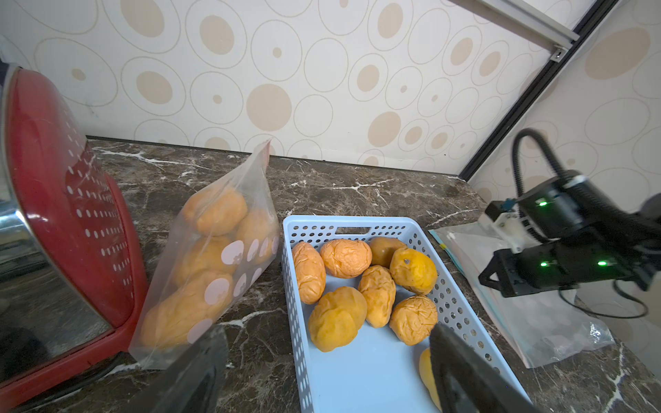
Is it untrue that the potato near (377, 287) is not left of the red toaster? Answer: no
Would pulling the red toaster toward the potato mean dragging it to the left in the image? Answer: no
